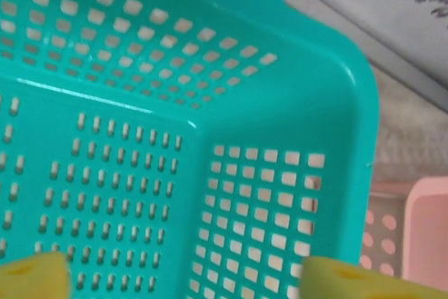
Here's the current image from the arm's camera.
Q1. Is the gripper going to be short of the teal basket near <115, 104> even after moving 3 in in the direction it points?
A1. Yes

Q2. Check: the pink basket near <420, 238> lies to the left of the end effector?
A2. No

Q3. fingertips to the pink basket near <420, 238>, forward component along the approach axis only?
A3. I'd say 192 mm.

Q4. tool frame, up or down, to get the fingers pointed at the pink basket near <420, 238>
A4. Go down.

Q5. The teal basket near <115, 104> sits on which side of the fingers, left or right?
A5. Pretty sure it's left.

